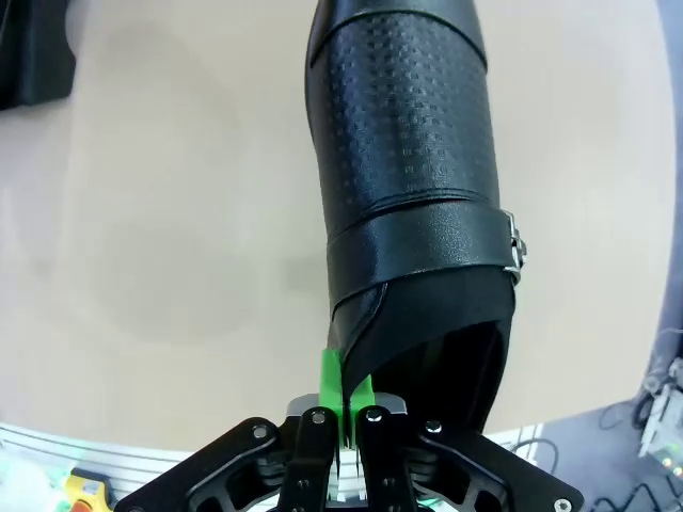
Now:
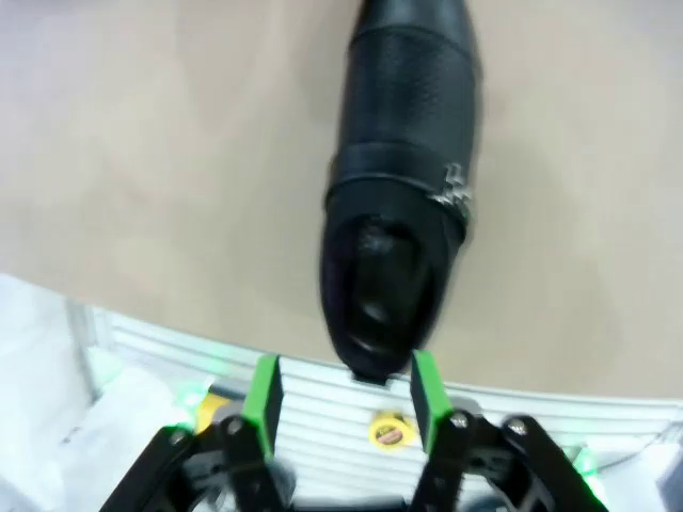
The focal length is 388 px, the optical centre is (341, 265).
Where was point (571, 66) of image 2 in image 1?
[191, 190]
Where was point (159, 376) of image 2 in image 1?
[37, 464]
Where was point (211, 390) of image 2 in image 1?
[73, 472]
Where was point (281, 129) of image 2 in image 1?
[24, 284]
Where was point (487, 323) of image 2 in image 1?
[191, 405]
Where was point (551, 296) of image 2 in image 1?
[233, 378]
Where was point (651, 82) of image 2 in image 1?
[278, 172]
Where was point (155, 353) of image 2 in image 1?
[29, 446]
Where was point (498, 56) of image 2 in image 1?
[133, 201]
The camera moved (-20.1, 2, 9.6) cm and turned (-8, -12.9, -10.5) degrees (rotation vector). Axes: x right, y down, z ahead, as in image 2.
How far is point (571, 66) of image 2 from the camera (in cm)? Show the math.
Match in image 1: (191, 190)
Lens distortion: too large to triangulate
Depth by eye ~ 21.4 cm
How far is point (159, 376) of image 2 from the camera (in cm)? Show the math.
Match in image 1: (37, 464)
Lens distortion: too large to triangulate
Depth by eye ~ 55.0 cm
